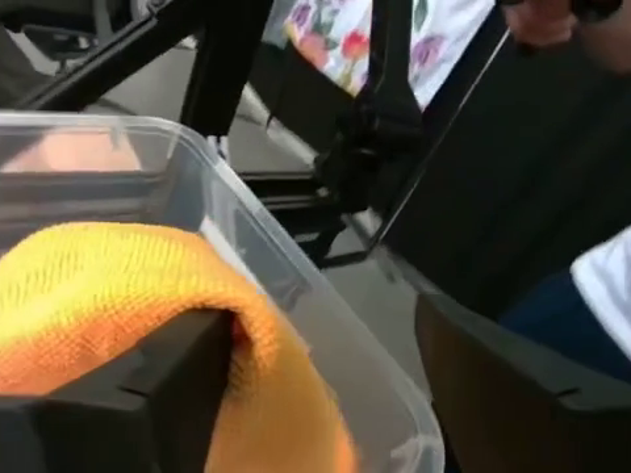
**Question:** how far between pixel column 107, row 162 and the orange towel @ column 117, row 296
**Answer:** Roughly 7.9 inches.

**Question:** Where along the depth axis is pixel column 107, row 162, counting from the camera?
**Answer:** Roughly 10.1 inches.

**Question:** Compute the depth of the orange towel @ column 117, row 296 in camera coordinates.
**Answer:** Roughly 3.4 inches.

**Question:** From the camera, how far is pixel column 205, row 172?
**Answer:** Roughly 10.5 inches.

